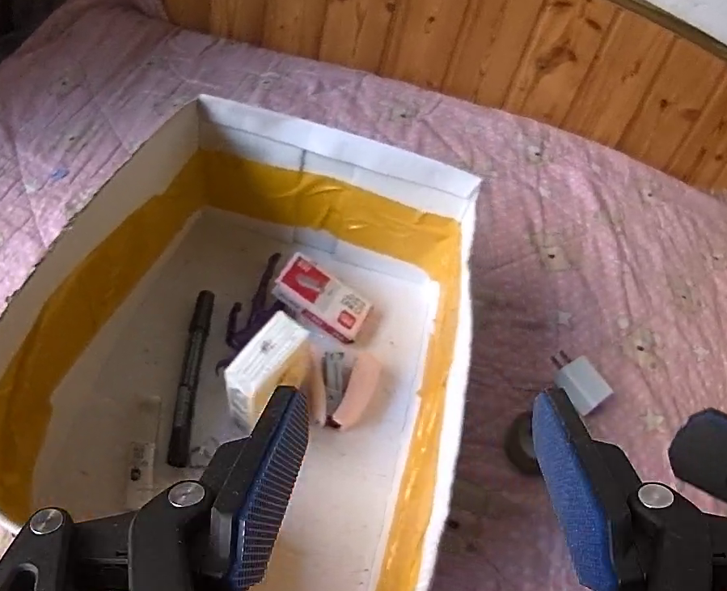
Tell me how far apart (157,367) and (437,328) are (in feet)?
0.674

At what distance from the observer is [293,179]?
370 mm

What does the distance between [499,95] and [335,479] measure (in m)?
0.551

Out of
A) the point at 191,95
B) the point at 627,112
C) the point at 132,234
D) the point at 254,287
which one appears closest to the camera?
the point at 132,234

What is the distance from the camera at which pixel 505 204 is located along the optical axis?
0.513 meters

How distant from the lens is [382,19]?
589 mm

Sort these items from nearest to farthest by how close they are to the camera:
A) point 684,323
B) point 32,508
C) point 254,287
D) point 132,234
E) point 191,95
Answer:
1. point 32,508
2. point 132,234
3. point 254,287
4. point 684,323
5. point 191,95

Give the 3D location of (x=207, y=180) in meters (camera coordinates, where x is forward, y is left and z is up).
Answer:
(0.393, 0.131, 0.093)

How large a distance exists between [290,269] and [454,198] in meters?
0.129

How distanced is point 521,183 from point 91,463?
0.508m

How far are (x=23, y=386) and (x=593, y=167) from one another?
65.8 cm

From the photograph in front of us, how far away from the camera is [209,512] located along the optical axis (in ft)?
0.257

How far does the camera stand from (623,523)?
68 mm

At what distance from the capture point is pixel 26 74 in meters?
0.493

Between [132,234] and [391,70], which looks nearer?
[132,234]

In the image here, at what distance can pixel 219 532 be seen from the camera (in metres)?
0.074

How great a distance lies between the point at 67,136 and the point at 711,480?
594 mm

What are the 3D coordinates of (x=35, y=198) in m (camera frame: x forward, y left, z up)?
(0.402, 0.320, 0.087)

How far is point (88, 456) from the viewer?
0.915ft

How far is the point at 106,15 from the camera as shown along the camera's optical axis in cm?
57.0

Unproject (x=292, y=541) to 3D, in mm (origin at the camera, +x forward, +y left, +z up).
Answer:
(276, 46, -149)

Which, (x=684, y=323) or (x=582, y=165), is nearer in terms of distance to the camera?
(x=684, y=323)

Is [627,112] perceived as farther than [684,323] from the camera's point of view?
Yes
